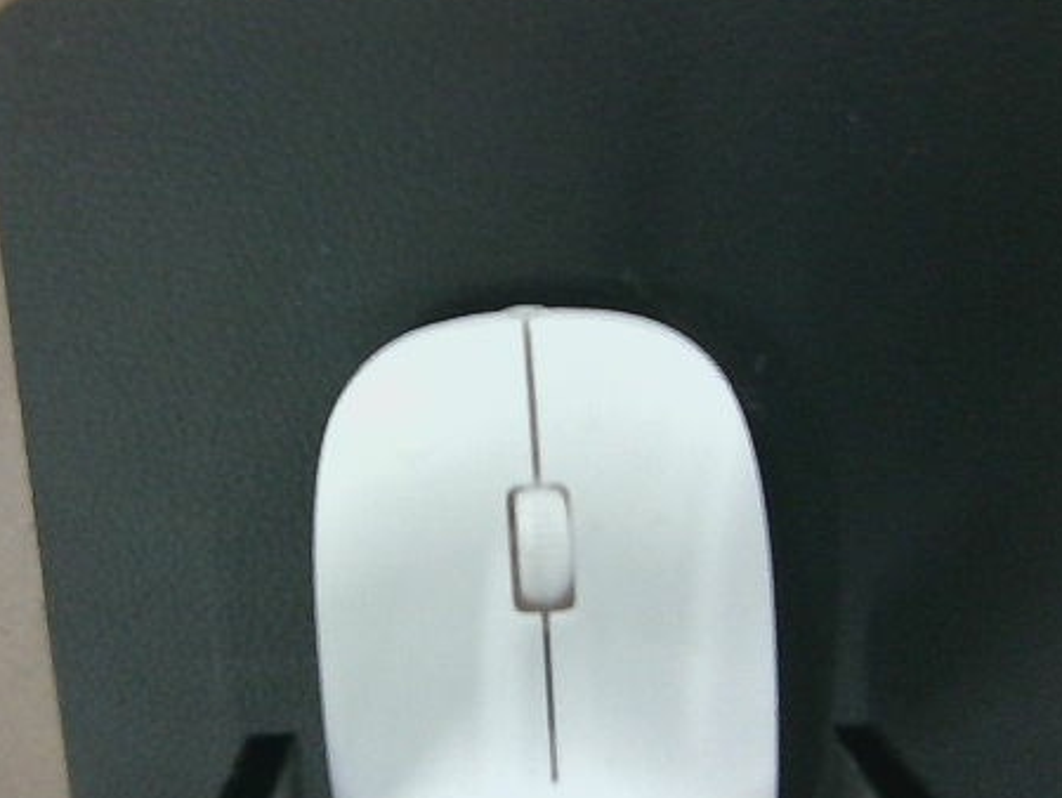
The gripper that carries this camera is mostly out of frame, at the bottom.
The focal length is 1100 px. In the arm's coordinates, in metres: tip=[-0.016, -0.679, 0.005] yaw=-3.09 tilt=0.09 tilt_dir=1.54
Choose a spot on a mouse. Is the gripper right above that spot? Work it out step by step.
Mouse: at (548, 610)
Spot straight below the gripper: (557, 775)
Gap right in the image ≈ -0.002 m
Gap up in the image ≈ 0.033 m
Image right, in the arm's axes = (cos(yaw), sin(yaw)) = (cos(-3.09), sin(-3.09)) = (-0.999, -0.052)
Image up, in the arm's axes = (-sin(yaw), cos(yaw)) = (0.052, -0.999)
Move = gap right * image right + gap up * image up = -0.002 * (-0.999, -0.052) + 0.033 * (0.052, -0.999) = (0.004, -0.033) m
Target = tip + move = (-0.016, -0.679) + (0.004, -0.033) = (-0.012, -0.712) m
Length of the move = sqrt(0.004^2 + (-0.033)^2) = 0.033 m
Lined up (within 0.02 m)? 0.033 >= 0.02, so no
